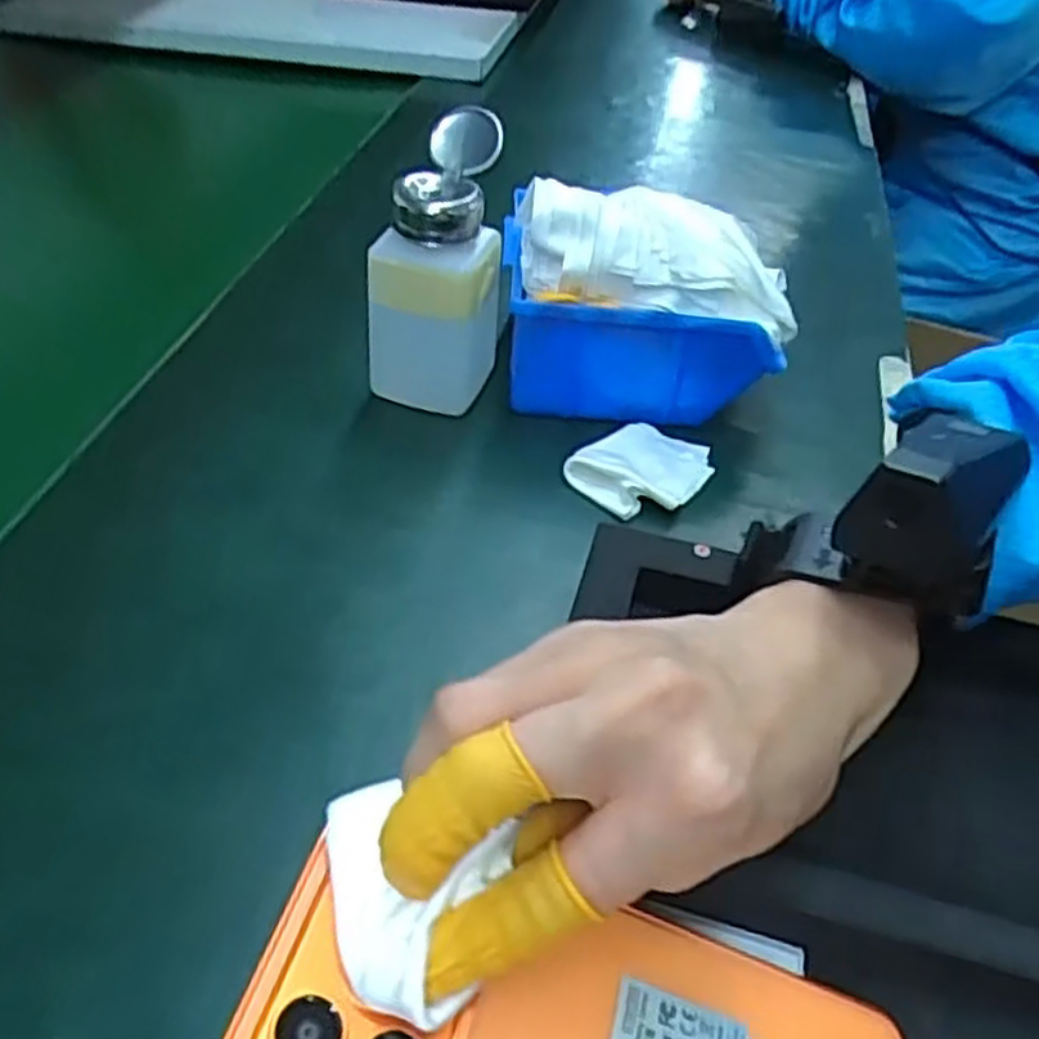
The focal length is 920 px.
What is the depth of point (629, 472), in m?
0.427
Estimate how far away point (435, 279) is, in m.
0.404
